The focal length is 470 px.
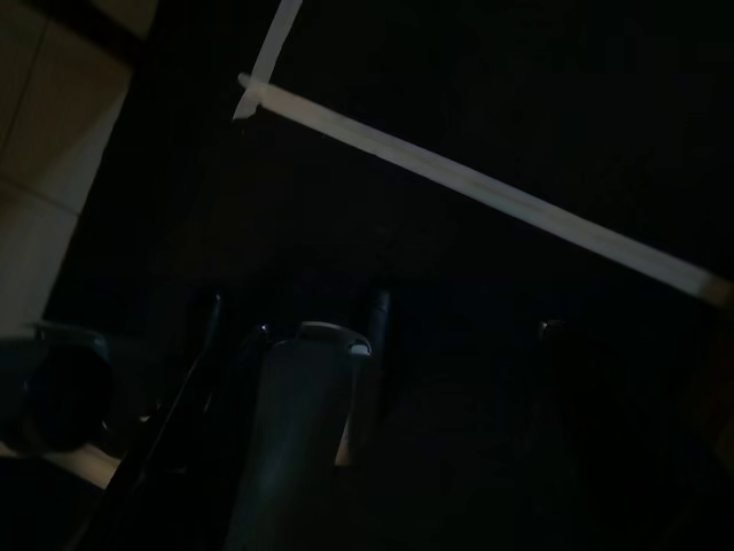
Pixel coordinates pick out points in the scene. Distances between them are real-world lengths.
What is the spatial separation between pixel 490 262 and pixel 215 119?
0.448m

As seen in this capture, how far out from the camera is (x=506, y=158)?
2.041ft

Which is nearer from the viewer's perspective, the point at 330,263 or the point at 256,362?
the point at 256,362

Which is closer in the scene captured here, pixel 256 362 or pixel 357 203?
pixel 256 362

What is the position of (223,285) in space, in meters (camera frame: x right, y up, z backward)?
(-0.208, -0.024, -0.675)

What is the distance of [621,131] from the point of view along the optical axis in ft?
1.981

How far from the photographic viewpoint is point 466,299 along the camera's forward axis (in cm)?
62.6

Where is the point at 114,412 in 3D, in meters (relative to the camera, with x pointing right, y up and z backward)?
(-0.238, -0.136, -0.437)

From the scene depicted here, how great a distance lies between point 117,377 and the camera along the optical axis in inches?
16.81

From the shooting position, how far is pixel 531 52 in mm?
627

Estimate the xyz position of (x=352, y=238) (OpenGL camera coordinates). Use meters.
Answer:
(-0.018, 0.043, -0.644)

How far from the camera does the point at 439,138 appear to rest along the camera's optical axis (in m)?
0.636

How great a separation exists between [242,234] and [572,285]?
0.459 m

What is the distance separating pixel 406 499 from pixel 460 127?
51.9 cm

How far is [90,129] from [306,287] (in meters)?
0.431

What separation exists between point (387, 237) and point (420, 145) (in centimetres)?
13.5

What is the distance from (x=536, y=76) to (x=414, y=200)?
23.4 centimetres

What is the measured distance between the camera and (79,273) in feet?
2.310

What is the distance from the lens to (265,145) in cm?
67.0

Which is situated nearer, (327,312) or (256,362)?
(256,362)

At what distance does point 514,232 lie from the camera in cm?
61.6
